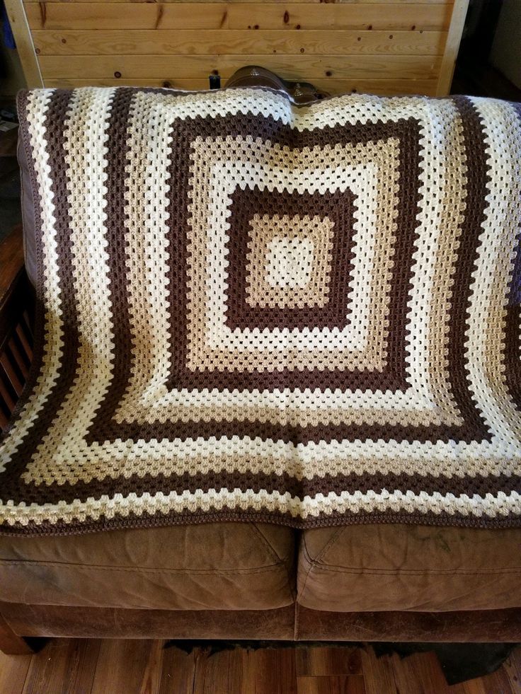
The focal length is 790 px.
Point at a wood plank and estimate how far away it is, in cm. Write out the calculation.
Location: (236, 43)
Edges: (35, 43), (443, 43)
Apparent span = 443 - 35 = 408 px
True span ~ 125.0 cm
Depth = focal length * true span / apparent span = 790 * 125.0 / 408 = 242.0 cm
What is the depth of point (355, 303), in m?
1.615
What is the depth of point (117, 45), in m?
2.411
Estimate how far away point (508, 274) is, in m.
1.591
